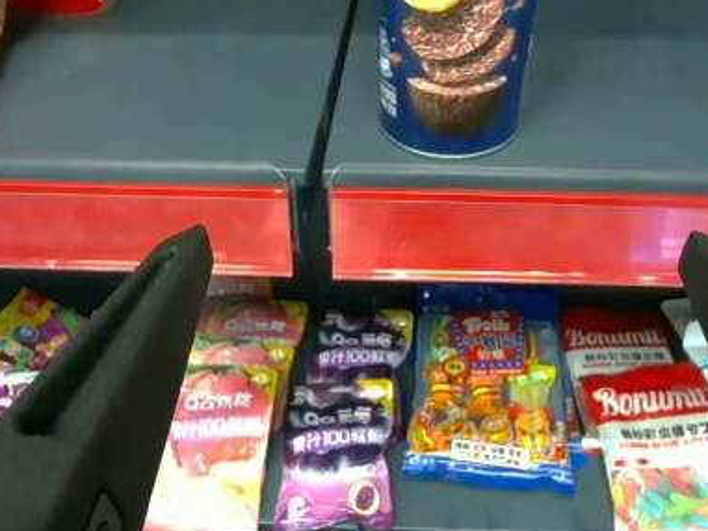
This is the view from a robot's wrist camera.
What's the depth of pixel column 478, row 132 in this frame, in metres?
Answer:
0.260 metres
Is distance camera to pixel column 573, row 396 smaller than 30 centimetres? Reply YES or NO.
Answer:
NO
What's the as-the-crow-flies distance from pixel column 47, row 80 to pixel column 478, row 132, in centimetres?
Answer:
24.0 centimetres
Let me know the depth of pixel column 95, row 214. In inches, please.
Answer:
11.2 inches
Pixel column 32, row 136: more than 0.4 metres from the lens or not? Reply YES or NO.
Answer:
NO
